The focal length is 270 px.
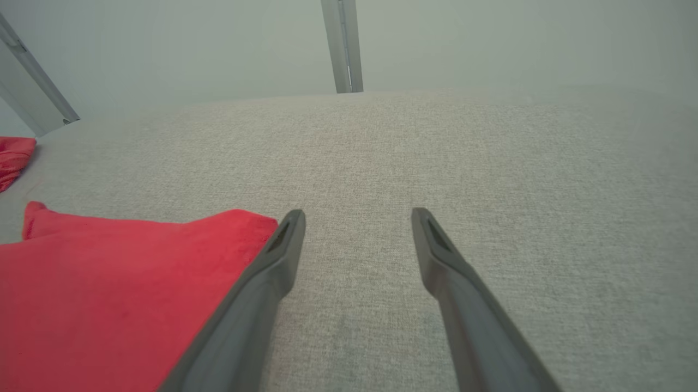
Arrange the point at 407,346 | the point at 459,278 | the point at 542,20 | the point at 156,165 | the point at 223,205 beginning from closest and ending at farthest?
1. the point at 459,278
2. the point at 407,346
3. the point at 223,205
4. the point at 156,165
5. the point at 542,20

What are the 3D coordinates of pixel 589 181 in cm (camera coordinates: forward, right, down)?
(19.8, 18.4, -1.0)

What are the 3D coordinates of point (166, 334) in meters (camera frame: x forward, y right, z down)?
(0.122, -0.084, 0.065)

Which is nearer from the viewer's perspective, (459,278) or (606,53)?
(459,278)

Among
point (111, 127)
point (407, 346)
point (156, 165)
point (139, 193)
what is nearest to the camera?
point (407, 346)

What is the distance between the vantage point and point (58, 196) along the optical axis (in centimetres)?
27.6

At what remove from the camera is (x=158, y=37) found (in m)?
0.684

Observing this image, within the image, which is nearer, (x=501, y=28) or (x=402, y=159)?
(x=402, y=159)

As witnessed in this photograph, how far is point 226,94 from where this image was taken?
2.505ft

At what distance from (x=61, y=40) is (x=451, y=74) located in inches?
42.80

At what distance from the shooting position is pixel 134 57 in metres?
0.732

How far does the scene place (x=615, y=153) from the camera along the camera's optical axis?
22.1 cm

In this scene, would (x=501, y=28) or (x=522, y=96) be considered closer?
(x=522, y=96)

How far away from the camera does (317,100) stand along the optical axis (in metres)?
0.379

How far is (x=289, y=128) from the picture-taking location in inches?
12.21

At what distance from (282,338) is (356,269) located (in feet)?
0.184

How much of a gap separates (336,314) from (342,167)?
0.420 ft

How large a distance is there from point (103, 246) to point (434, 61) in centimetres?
68.0

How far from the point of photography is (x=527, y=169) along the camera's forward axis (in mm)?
214

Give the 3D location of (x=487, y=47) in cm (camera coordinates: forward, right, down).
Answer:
(58.4, 30.9, -32.7)

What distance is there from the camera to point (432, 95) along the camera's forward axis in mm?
356

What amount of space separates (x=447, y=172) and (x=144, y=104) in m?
0.982

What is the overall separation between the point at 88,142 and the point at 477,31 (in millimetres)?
737
